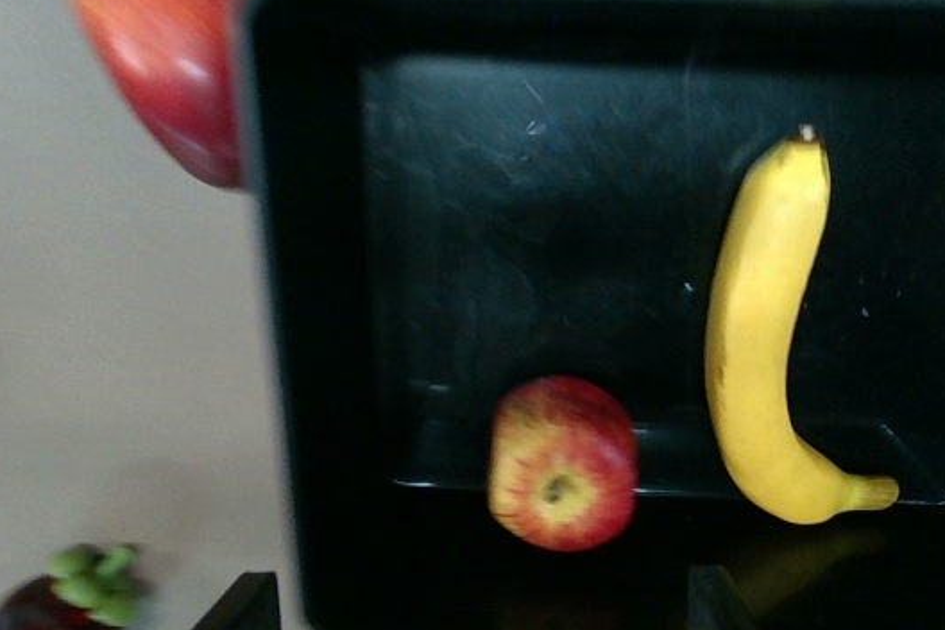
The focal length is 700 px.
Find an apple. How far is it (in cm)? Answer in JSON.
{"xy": [564, 444], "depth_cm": 28.6}
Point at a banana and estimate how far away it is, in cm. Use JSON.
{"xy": [779, 217], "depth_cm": 27.9}
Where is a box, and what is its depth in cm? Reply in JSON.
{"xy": [496, 170], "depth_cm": 31.2}
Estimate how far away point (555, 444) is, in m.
0.29
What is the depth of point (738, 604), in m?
0.13
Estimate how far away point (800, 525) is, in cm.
34.3
